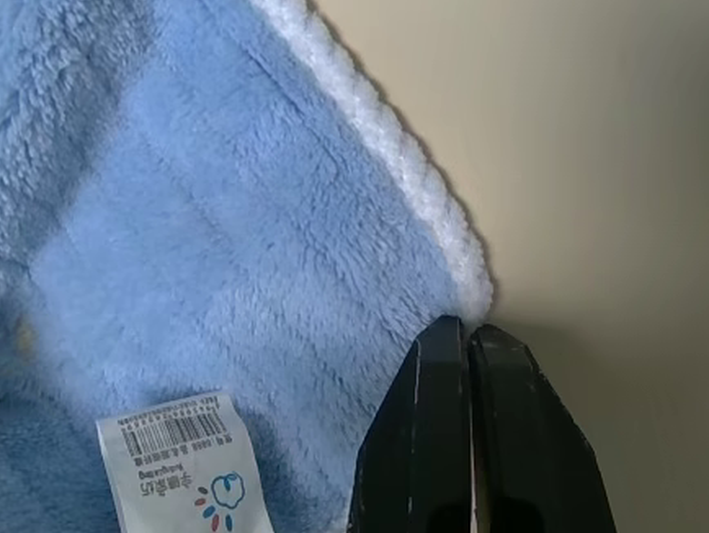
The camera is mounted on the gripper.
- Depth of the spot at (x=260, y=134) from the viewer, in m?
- 0.116 m
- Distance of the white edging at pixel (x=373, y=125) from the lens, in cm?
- 11.5 cm
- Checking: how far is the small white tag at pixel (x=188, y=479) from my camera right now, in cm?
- 11.6 cm
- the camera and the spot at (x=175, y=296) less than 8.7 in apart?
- yep
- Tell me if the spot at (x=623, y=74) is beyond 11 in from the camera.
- nope
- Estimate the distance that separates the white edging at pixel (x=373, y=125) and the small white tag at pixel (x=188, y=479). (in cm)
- 7.1 cm
